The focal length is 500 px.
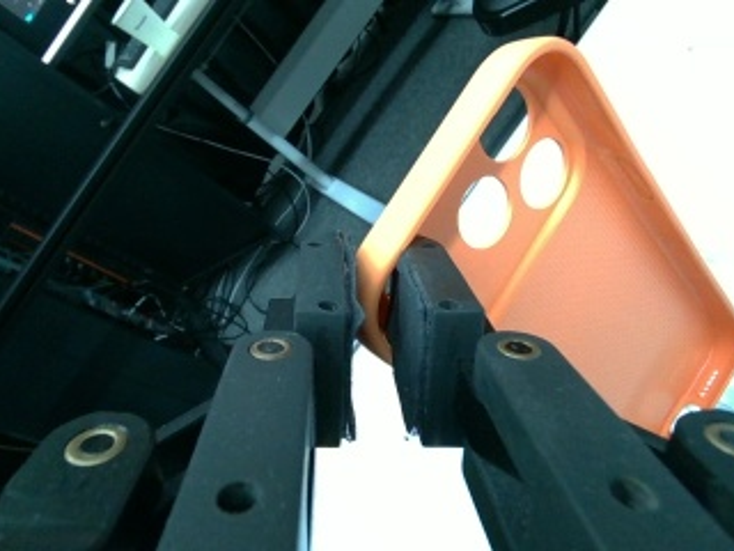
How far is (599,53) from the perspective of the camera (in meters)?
0.375

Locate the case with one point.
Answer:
(586, 242)

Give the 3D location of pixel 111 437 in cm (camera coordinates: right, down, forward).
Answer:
(-3.2, 2.0, 6.0)

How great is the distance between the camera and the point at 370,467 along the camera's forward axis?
0.319 m

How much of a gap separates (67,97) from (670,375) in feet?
4.617

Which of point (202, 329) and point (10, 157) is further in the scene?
point (202, 329)

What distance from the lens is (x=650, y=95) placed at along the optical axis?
307mm

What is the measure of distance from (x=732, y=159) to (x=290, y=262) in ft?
4.678

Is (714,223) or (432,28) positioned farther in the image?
(432,28)

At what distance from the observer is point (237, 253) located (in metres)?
1.724

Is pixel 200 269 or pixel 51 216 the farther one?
pixel 200 269

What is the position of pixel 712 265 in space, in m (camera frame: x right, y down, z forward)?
(0.162, -0.005, 0.243)

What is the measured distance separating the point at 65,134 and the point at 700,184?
143.3 cm

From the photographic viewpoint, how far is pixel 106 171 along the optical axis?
2.575ft

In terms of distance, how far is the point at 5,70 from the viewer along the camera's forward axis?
3.614 ft

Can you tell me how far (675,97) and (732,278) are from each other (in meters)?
0.121

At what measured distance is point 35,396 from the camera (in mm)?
1051

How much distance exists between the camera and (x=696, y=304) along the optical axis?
0.571ft
